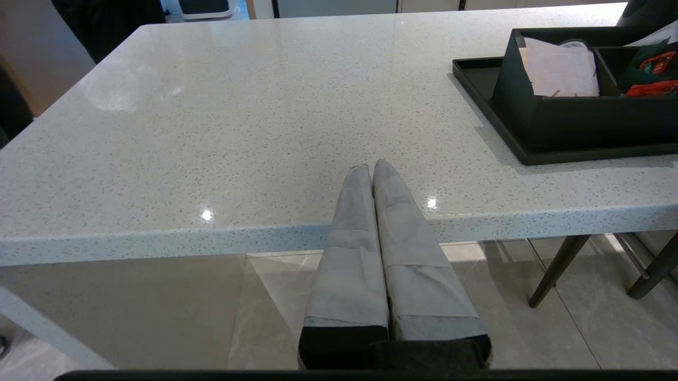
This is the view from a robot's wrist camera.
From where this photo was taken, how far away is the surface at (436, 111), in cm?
45.6 centimeters

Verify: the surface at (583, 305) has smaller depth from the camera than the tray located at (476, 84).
No

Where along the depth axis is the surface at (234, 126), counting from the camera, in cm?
43.4 centimeters

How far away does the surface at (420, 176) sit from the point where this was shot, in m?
0.362 meters

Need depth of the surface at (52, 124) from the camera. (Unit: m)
0.442 meters

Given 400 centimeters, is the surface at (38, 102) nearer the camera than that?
Yes

